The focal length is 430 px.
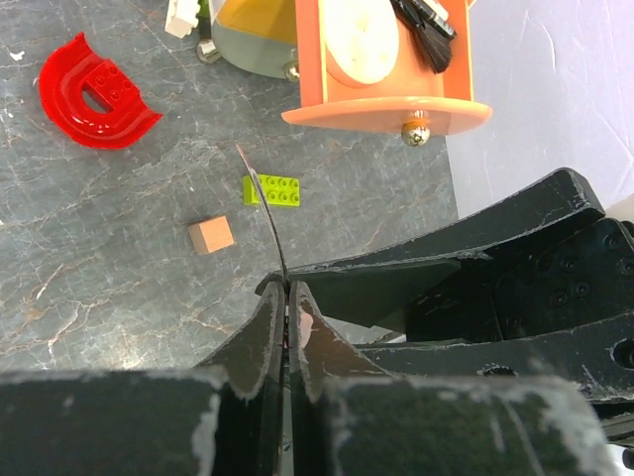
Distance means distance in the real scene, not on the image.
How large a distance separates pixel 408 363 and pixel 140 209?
0.334 m

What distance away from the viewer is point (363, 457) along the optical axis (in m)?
0.030

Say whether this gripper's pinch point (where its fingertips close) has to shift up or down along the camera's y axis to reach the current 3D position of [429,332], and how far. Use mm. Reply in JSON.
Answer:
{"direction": "down", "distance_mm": 23}

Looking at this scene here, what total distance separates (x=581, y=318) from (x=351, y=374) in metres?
0.104

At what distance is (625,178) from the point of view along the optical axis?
0.590 meters

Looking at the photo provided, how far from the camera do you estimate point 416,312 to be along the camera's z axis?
0.616 ft

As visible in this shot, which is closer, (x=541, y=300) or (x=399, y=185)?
(x=541, y=300)

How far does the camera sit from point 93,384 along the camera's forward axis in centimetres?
3.2

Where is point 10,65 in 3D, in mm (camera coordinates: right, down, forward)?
(-255, -143, 338)

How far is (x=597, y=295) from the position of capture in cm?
14.1

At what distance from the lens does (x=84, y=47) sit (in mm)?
367

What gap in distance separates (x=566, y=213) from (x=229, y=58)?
367mm

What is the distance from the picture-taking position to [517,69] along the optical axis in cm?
67.2

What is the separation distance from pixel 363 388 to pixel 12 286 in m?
0.385

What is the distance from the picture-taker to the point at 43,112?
351 millimetres

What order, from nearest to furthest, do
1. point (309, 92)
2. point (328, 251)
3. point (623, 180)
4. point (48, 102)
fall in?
point (309, 92), point (48, 102), point (328, 251), point (623, 180)

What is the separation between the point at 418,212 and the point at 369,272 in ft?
1.712

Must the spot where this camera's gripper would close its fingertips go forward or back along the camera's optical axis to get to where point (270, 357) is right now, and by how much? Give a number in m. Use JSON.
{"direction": "back", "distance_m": 0.065}

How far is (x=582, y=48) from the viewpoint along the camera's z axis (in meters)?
0.604

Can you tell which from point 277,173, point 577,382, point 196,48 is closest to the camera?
point 577,382

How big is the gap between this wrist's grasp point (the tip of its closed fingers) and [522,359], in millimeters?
75

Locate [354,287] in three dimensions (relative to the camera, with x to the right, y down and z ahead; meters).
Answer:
(0.014, 0.019, 0.170)

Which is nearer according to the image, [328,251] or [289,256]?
[289,256]

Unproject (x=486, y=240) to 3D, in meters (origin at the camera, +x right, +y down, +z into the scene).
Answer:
(0.060, 0.001, 0.156)

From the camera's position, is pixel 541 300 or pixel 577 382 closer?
pixel 577 382

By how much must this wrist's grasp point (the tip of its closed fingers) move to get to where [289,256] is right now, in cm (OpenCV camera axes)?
(-2.2, 0.2, 35.4)

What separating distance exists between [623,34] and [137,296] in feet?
2.186
